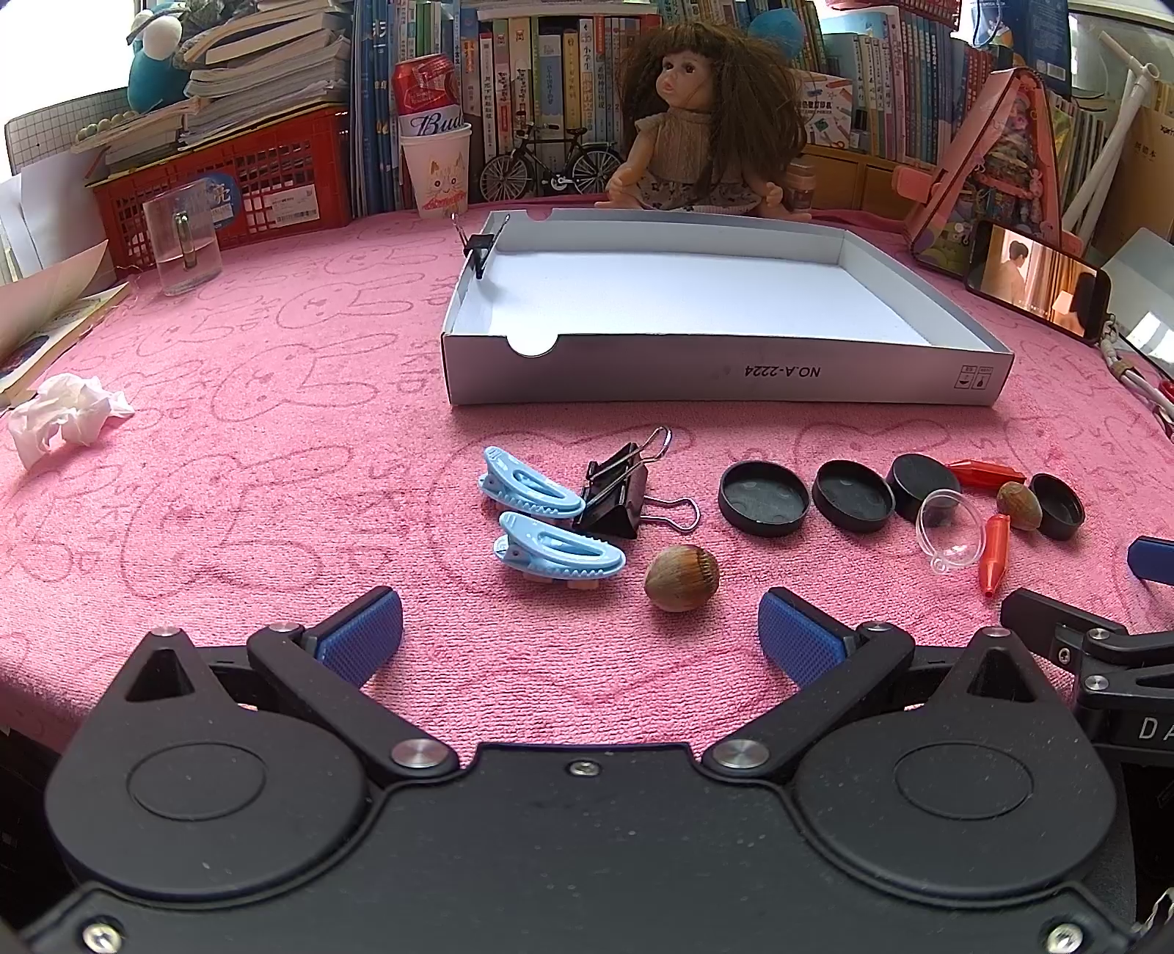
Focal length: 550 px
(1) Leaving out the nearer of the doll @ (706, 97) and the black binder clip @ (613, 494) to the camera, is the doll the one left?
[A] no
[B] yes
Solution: B
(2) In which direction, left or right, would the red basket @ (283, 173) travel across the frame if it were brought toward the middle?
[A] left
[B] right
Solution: B
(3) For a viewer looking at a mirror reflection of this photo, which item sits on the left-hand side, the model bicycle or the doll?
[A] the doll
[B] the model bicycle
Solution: A
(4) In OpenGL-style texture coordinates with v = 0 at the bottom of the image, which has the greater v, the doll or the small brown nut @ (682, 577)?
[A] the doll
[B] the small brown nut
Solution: A
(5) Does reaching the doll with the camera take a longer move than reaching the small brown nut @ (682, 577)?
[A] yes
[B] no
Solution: A
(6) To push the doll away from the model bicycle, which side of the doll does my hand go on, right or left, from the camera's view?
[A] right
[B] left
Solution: B
